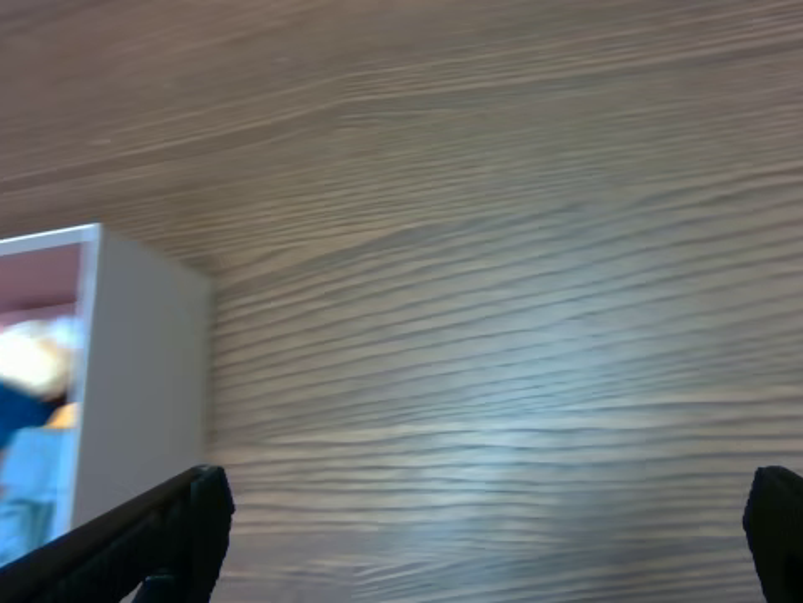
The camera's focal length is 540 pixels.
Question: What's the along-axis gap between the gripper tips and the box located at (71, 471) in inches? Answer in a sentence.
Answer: For the fingertips to be even with the box located at (71, 471), the arm must advance 4.3 inches.

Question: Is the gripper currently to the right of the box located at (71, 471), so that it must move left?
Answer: yes

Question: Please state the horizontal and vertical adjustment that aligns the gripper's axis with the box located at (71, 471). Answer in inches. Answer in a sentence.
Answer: To line the gripper up with the box located at (71, 471) in its own frame, it should move 7.1 inches to the left and 3.7 inches down.

